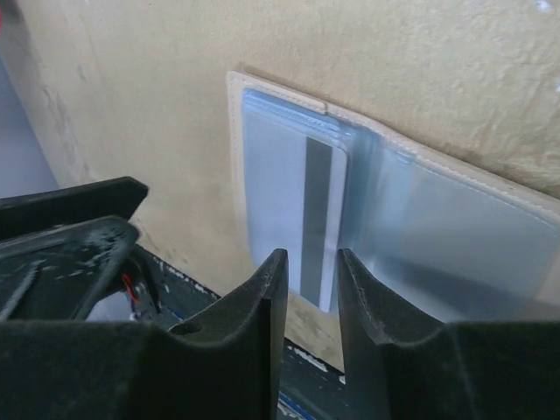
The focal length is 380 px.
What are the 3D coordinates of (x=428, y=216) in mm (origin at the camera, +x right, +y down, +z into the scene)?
(51, 2, 127)

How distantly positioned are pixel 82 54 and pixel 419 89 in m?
0.309

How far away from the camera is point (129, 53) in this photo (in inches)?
10.21

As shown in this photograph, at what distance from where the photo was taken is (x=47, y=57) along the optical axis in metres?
0.405

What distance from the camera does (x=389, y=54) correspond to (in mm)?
118

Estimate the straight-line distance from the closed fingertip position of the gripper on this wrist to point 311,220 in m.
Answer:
0.021

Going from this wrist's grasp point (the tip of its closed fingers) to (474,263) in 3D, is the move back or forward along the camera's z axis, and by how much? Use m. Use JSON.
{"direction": "back", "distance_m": 0.027}

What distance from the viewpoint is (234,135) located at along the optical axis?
0.663ft

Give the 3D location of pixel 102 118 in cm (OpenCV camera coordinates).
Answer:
(-15.6, -8.1, 35.2)

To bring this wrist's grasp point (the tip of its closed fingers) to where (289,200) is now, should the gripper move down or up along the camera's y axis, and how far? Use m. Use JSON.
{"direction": "up", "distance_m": 0.022}

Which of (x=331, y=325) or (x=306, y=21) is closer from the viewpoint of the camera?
(x=306, y=21)

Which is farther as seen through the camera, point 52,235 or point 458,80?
point 52,235

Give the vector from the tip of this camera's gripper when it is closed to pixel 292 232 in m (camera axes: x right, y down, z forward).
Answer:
(-0.006, -0.007, 0.030)

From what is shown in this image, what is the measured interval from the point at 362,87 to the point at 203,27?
9.8 cm

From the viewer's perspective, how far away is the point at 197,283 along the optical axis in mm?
341

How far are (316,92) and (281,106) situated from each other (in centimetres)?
1.5

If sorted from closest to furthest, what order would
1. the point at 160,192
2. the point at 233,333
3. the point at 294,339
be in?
the point at 233,333 → the point at 294,339 → the point at 160,192

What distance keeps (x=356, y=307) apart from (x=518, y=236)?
0.194 feet

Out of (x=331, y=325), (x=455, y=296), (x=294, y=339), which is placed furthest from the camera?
(x=294, y=339)

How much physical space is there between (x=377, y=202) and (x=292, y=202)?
0.042 meters

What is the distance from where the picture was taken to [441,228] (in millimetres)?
126

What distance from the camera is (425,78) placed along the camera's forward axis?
11.2 centimetres

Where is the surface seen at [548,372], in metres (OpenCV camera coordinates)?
(0.023, 0.014, 0.029)

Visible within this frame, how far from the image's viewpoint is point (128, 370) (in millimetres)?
34

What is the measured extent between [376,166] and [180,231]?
0.220 m

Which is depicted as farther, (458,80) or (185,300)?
(185,300)

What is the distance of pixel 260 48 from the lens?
163 mm
